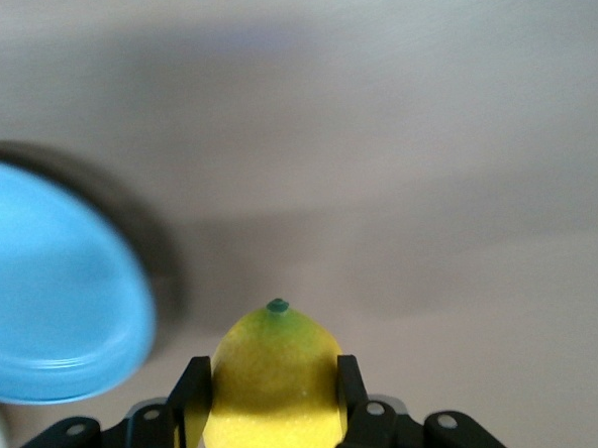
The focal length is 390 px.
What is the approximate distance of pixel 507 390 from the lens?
318 mm

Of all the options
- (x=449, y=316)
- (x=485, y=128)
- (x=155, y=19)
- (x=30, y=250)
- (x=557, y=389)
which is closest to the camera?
(x=155, y=19)

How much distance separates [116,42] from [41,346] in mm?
227

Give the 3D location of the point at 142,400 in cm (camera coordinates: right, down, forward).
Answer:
(-13.3, 15.1, 33.0)

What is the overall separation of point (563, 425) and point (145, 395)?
1.186ft

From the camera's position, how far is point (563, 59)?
20.6 centimetres

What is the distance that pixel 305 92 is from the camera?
21.7 cm

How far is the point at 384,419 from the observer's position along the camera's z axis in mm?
109

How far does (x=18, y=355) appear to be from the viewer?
0.293 meters

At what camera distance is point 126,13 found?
7.90 inches

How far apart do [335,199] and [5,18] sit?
202 millimetres

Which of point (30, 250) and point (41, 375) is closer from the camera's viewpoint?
point (30, 250)

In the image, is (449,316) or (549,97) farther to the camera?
(449,316)

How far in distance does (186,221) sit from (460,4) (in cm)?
19.7

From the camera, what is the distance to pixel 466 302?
0.278 meters

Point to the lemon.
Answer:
[273,390]

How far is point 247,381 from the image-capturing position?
5.54 inches

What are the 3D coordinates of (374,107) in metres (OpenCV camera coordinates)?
(0.042, -0.065, 0.219)
